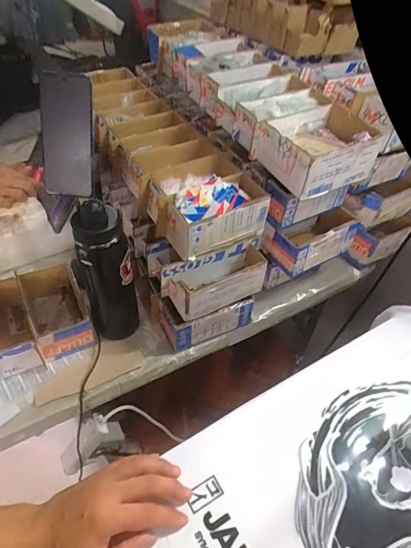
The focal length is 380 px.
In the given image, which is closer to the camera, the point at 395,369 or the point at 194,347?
the point at 395,369

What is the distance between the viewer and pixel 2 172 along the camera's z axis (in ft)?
2.429

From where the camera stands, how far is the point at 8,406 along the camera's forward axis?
0.604 metres

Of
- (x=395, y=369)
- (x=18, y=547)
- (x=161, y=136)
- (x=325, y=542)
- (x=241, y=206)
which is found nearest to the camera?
(x=18, y=547)

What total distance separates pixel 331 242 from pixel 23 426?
0.603m

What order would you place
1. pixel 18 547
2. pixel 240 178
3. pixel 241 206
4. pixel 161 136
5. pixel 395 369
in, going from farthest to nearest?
pixel 161 136, pixel 240 178, pixel 241 206, pixel 395 369, pixel 18 547

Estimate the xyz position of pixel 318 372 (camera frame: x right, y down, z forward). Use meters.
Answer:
(0.152, 0.133, 0.514)

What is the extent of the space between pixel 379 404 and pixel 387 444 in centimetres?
5.1

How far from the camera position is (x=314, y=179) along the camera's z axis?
594 millimetres

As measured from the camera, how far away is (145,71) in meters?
0.926

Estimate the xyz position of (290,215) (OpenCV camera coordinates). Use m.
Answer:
(0.147, -0.101, 0.664)

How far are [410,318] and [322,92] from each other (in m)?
0.438

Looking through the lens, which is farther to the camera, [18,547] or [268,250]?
[268,250]

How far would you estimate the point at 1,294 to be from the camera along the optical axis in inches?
28.62

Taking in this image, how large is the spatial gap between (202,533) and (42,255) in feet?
2.133

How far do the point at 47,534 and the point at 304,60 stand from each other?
94.5cm

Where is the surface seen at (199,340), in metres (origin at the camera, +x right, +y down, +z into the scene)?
(-0.011, 0.119, 0.685)

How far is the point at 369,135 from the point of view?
60.8 centimetres

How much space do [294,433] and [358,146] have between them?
1.427ft

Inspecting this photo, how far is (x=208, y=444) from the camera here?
44.6cm

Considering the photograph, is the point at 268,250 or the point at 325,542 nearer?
the point at 325,542

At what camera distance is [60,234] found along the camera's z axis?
81.4 centimetres

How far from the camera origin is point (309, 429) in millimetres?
461
